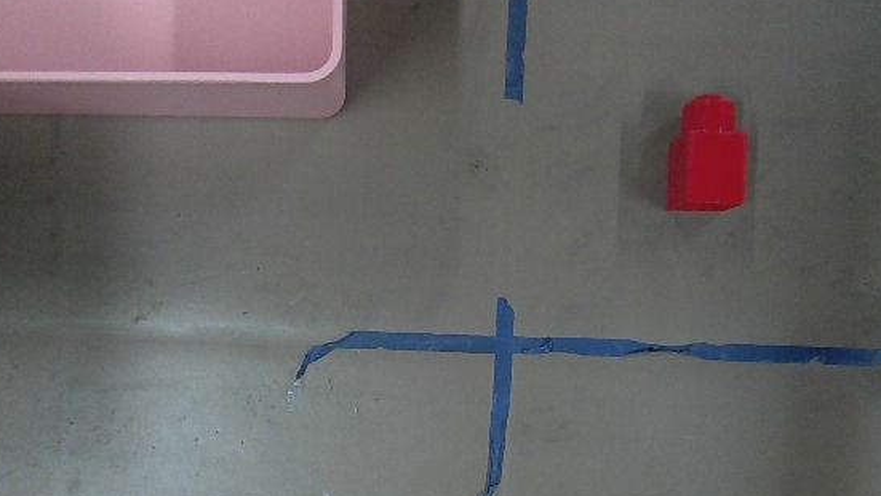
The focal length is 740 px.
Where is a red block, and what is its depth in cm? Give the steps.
Position in the image: (707, 180)
Opposite edges: (706, 210), (711, 95)
Span in the image = √((711 − 706)² + (210 − 95)²) = 115 px
Physical span ≈ 6.1 cm
Depth = focal length × physical span / span in the image = 740 × 6.1 / 115 = 39.3 cm
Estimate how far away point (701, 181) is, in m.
0.380
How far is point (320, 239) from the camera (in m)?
0.415
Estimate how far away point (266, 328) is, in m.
0.420
